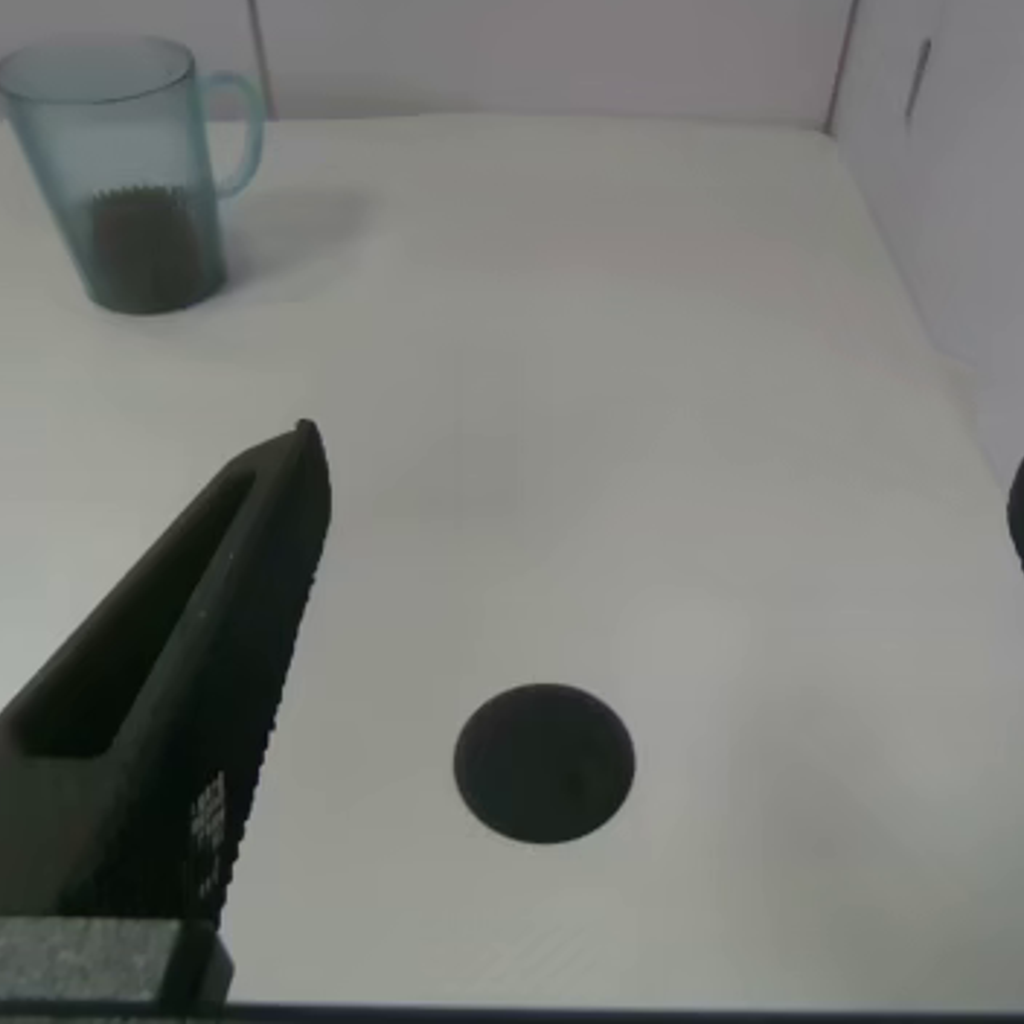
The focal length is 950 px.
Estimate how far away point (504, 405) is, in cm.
44.0
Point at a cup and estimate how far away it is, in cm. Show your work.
Pixel: (103, 181)
Endpoints: (103, 38), (216, 290)
Apparent span = sqrt((216 - 103)^2 + (290 - 38)^2) = 276 px
Actual span ≈ 12.9 cm
Distance = focal length * actual span / apparent span = 950 * 12.9 / 276 = 44.4 cm
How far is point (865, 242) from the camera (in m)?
0.576
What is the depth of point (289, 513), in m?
0.108
